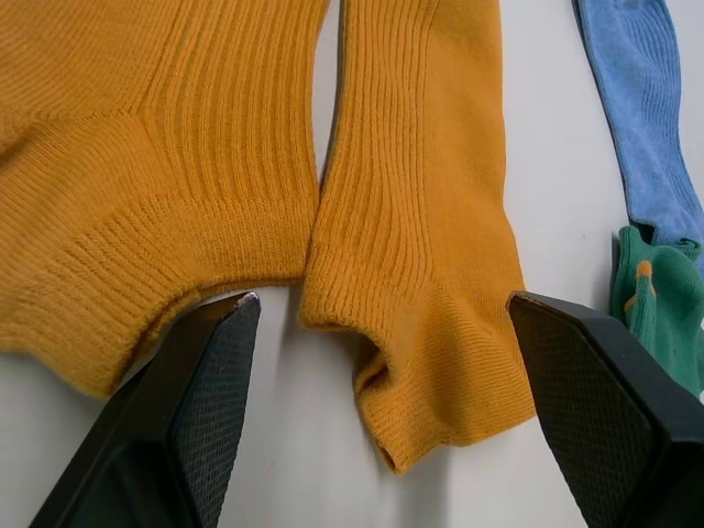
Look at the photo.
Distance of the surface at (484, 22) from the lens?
0.170 m.
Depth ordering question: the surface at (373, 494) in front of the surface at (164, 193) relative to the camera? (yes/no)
No.
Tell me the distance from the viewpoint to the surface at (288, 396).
0.098 m.
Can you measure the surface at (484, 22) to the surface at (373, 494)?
0.173 m.
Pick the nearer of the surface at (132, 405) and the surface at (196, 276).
The surface at (132, 405).
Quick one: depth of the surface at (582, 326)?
0.074 m.
